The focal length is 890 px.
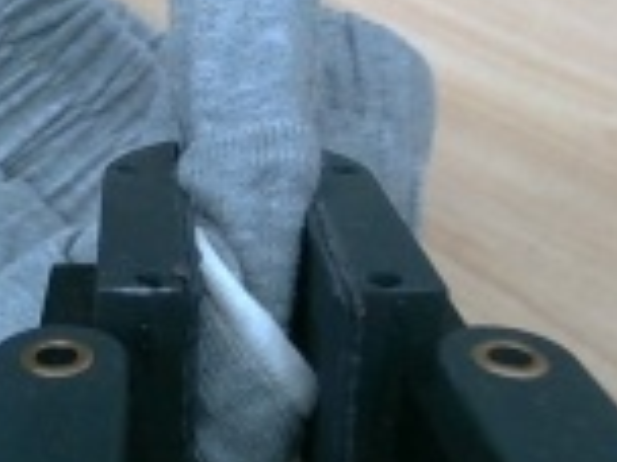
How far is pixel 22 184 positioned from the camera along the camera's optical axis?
0.17 meters

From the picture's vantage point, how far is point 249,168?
0.305 ft

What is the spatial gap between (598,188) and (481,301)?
48mm

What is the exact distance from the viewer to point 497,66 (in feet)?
0.87

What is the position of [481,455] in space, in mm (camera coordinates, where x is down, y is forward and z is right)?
(15, 65, 11)

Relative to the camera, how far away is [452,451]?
70mm

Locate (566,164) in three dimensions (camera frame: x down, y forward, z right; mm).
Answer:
(-18, 248, 66)

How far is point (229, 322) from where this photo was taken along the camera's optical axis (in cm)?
8.8

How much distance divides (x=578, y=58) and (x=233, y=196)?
0.20m

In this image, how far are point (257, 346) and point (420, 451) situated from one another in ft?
0.06

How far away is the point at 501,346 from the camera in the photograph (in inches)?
2.98

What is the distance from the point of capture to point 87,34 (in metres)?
0.17

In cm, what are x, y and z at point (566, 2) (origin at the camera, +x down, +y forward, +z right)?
(-7.0, 28.1, 7.7)

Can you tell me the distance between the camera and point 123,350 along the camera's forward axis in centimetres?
7.0

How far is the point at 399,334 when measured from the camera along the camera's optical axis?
80 millimetres

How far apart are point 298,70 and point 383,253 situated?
26 millimetres
